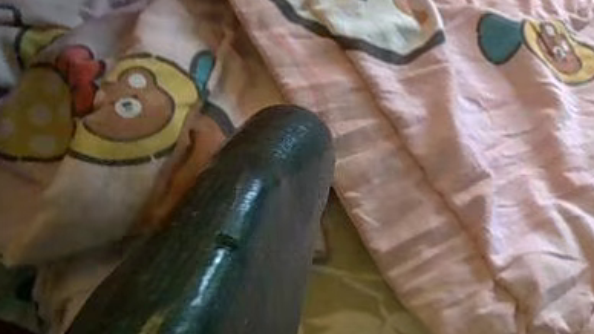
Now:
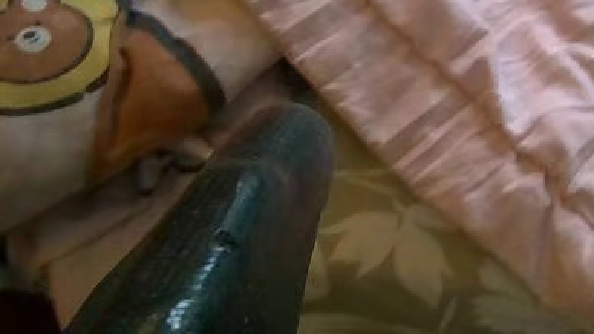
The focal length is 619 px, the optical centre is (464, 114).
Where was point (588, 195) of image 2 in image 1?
[550, 330]
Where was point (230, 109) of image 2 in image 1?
hidden
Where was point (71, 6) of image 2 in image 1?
[163, 89]
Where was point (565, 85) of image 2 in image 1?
[548, 233]
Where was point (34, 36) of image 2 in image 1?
[129, 105]
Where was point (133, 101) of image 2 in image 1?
[188, 173]
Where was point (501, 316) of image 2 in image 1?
out of view
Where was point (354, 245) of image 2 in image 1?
out of view
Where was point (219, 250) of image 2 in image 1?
on the gripper
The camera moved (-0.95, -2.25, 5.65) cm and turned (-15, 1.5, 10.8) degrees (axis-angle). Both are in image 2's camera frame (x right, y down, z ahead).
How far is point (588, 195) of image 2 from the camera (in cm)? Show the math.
Match in image 1: (550, 330)
Lens distortion: small
With the camera's turn undone = (550, 330) rotated by (15, -1.5, -10.8) degrees = (552, 143)
Shift in y = 143 - 195 = -52 px
Pixels from centre = 143 - 114 = 29 px
Depth = (focal length × move down - pixels from centre × move ahead) / shift = (619 × (-2.25) - 29 × 5.65) / (-52) = (-1392.75 - 163.85) / (-52) = -1556.6 / (-52) = 29.9 cm
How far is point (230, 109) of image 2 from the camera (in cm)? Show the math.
Match in image 1: hidden, so can't triangulate
Estimated depth ≈ 32.1 cm
